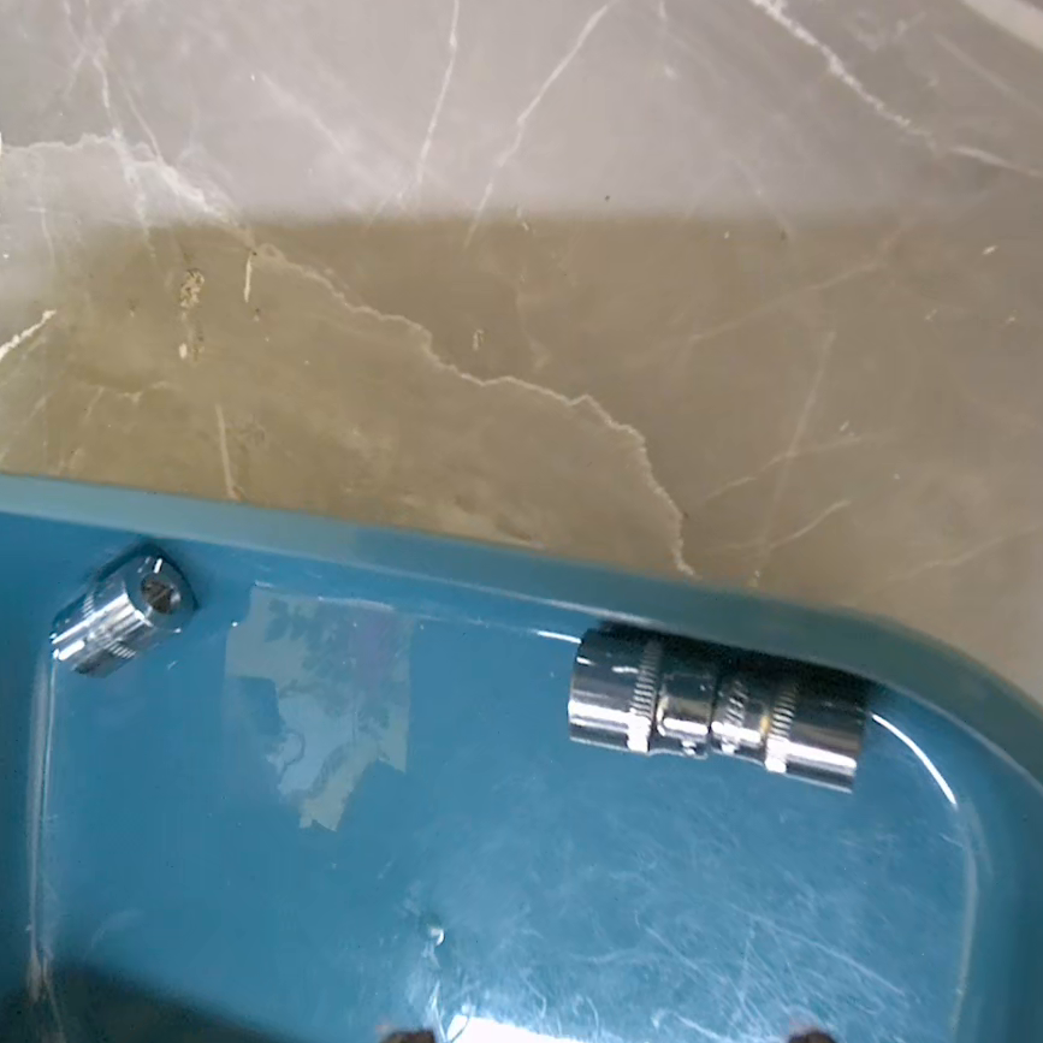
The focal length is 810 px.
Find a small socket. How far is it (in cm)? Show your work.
Pixel: (122, 627)
Edges: (62, 661), (178, 570)
Apparent size = √((178 - 62)² + (661 - 570)²) = 147 px
True size ≈ 3.2 cm
Depth = focal length · true size / apparent size = 810 · 3.2 / 147 = 17.6 cm
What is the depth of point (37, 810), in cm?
20.1
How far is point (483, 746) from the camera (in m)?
0.171
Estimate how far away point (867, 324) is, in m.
0.144
